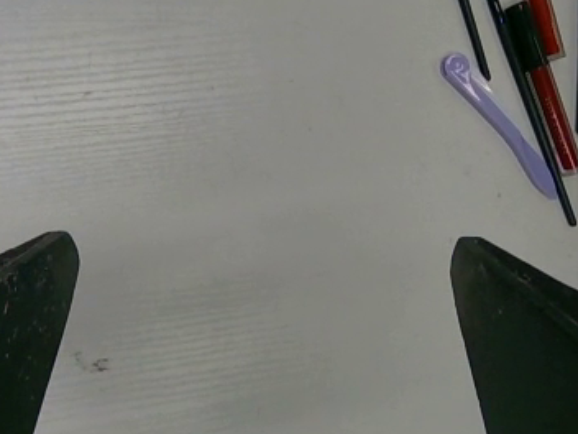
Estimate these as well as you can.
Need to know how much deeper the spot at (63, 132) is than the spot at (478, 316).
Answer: 16.8 cm.
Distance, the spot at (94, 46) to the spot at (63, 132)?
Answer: 4.3 cm.
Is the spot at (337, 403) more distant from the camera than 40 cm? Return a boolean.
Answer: False
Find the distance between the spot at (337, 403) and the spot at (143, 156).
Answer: 16.3 cm.
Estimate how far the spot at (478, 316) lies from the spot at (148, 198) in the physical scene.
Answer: 21.2 cm.
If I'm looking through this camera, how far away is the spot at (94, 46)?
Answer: 30.1 cm.
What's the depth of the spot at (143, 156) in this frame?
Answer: 31.0 cm.
